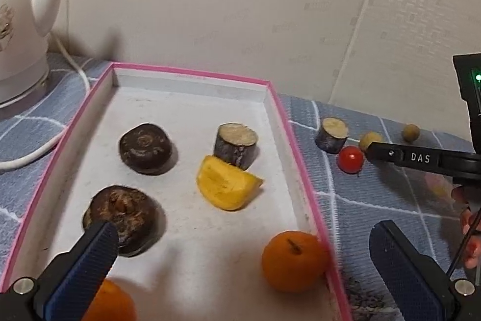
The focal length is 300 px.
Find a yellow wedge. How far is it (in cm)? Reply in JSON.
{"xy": [227, 183], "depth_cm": 20.7}
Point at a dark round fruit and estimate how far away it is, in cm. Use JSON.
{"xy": [128, 218], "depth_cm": 16.9}
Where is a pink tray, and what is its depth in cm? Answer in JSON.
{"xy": [262, 200], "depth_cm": 23.8}
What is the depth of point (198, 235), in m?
0.20
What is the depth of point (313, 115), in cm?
36.8
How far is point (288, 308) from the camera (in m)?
0.16
